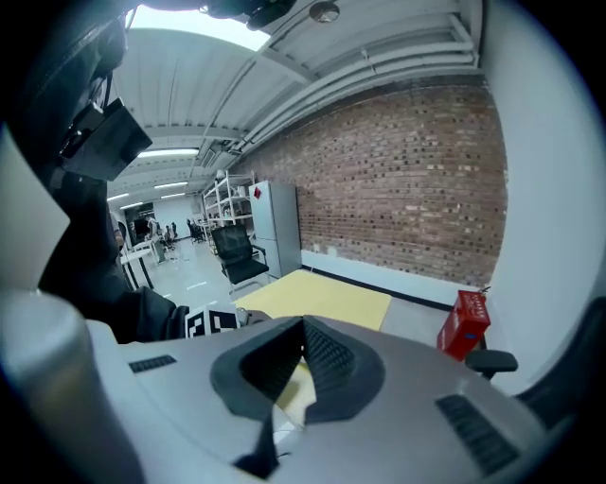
How far off is the spot at (374, 154) from whoever took this picture, in meters?
Answer: 1.31 m
How far off is the spot at (394, 190) from whoever took this picture, in meters?
Answer: 1.30 m
How far off is the spot at (279, 167) from whoever took this picture, in meters?
Answer: 2.29 m
How far off is the spot at (178, 274) from whoever took this picture, in meters?
Answer: 2.50 m
How far off is the spot at (381, 179) from whoever took this picture, in meters?
Answer: 1.36 m
How far off is the spot at (226, 132) from whoever took this picture, in meters?
Answer: 2.10 m
What is the distance between the camera and the spot at (350, 172), in meters?
Answer: 1.55 m
How much distance lies between the spot at (226, 132) and the spot at (350, 172), point to point, in meters?
Answer: 2.44 m
